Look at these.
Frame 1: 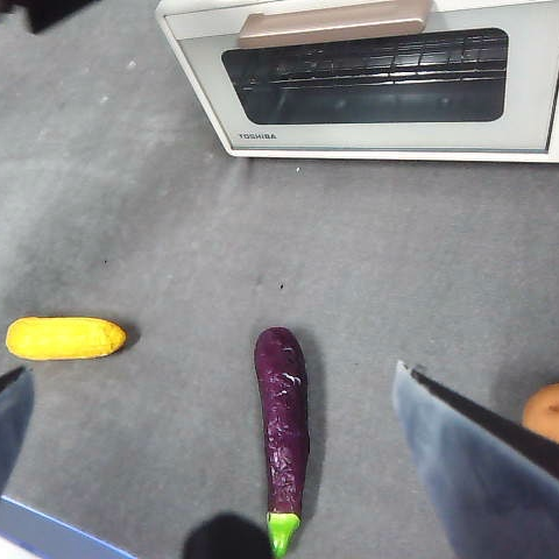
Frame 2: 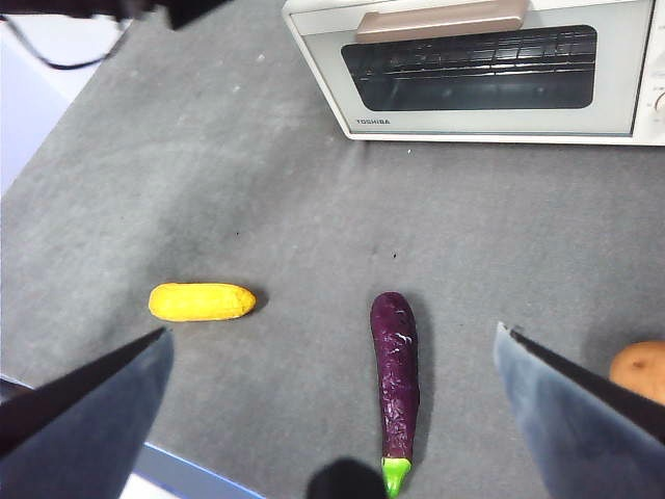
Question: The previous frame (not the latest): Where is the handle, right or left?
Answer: right

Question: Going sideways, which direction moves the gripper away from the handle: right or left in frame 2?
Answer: left

